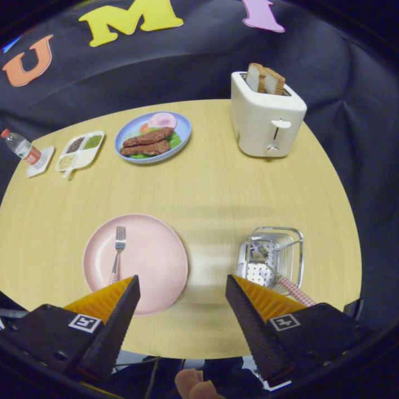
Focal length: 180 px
1. The white divided dish @ (81, 150) or the spot at (215, 202), which one's closer?
the spot at (215, 202)
2. The fork @ (118, 251) or the spot at (182, 297), which one's closer?
the spot at (182, 297)
3. The pink plate @ (155, 261) or the spot at (47, 190), which one's closer?
the pink plate @ (155, 261)
4. The spot at (164, 162) or the white toaster @ (265, 120), which one's closer?
the white toaster @ (265, 120)
5. The spot at (263, 77) or the spot at (231, 125), which one's closer?
the spot at (263, 77)
6. How distant is the spot at (323, 256) from the spot at (47, 190), in inches?
28.4 inches
7. Is the camera more than 20 inches away from the spot at (323, 256)? Reply YES or NO.
NO
